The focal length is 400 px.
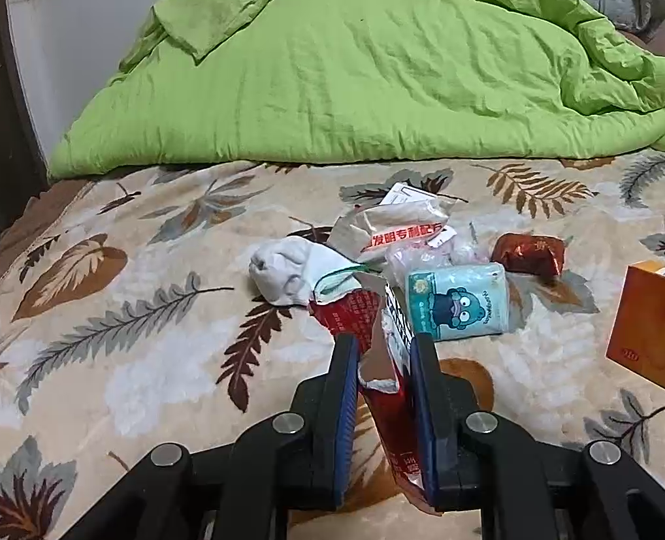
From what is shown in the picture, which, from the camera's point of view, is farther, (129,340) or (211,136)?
(211,136)

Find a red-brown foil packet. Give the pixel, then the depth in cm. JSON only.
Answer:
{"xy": [528, 253], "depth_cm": 33.4}

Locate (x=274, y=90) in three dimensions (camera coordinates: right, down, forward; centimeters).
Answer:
(-9.5, -27.0, 56.5)

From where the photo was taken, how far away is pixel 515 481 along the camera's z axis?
60mm

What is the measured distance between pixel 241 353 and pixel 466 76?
0.55 m

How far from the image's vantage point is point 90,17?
0.78m

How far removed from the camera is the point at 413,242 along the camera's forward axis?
331 mm

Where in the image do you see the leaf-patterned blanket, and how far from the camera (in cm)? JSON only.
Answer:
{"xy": [124, 381], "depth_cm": 29.0}

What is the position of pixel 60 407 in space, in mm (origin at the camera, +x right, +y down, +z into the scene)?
(-232, 118, 267)

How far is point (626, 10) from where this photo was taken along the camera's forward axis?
0.62 meters

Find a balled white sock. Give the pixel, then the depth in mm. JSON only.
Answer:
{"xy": [289, 270], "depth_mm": 334}

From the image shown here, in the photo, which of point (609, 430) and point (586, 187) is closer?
point (609, 430)

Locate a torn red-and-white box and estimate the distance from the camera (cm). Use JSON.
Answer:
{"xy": [390, 381], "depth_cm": 10.5}

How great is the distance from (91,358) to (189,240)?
0.18 meters

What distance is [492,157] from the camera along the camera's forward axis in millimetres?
542

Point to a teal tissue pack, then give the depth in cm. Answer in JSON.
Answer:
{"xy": [461, 303], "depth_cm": 28.8}

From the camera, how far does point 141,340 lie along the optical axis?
1.070 ft

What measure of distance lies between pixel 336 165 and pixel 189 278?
0.960 feet

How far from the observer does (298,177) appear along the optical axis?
1.800 ft

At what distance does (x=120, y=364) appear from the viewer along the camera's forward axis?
306mm

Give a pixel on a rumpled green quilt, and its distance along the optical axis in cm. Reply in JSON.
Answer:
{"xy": [387, 68], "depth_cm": 58.5}

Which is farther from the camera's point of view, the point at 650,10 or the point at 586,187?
the point at 650,10

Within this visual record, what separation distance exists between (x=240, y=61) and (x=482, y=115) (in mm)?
398
